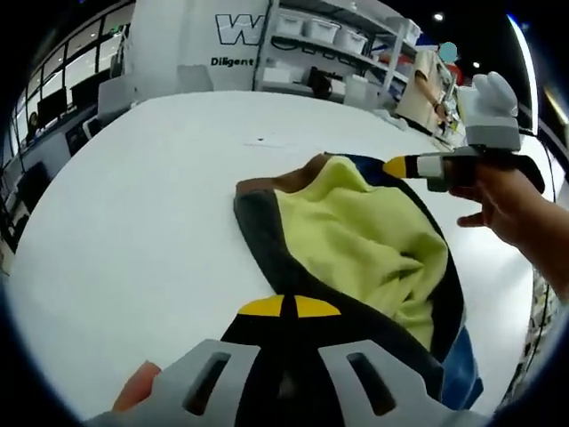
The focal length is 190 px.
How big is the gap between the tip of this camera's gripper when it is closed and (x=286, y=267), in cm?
1.4

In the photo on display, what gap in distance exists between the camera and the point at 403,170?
7.05 inches

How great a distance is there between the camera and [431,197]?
289 millimetres

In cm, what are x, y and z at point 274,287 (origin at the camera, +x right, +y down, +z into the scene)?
(-1.0, 5.3, 12.8)

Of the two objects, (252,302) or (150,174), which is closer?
(252,302)

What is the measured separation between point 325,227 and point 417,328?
11.8cm

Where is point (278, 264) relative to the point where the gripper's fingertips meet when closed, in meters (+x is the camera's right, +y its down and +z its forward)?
(-0.005, -0.014, 0.009)

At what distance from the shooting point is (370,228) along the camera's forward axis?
0.156 metres

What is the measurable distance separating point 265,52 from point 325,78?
2.355ft

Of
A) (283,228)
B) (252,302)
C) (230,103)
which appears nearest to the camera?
(252,302)

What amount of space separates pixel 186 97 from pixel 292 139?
571mm

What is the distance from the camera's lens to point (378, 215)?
0.511 ft

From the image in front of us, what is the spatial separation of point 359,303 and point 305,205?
102 mm

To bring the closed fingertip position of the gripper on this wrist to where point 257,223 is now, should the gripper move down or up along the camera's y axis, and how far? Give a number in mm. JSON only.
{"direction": "up", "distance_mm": 42}

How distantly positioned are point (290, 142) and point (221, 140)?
11.9 centimetres

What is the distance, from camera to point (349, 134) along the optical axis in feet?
1.419

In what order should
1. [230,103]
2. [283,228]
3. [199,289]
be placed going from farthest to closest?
[230,103]
[283,228]
[199,289]

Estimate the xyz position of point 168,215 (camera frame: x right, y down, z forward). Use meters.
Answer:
(-0.118, 0.002, 0.159)

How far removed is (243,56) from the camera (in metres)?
1.642

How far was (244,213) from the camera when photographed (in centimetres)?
16.0

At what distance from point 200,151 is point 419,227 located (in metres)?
0.292

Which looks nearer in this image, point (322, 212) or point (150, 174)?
point (322, 212)

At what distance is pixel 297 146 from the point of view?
1.016ft

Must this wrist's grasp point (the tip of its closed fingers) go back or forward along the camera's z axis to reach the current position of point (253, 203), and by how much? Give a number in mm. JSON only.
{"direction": "forward", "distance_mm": 36}

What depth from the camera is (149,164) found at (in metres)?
0.213

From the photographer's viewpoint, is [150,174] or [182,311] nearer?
[182,311]

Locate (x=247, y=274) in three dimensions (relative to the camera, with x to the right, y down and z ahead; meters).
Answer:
(-0.031, 0.046, 0.135)
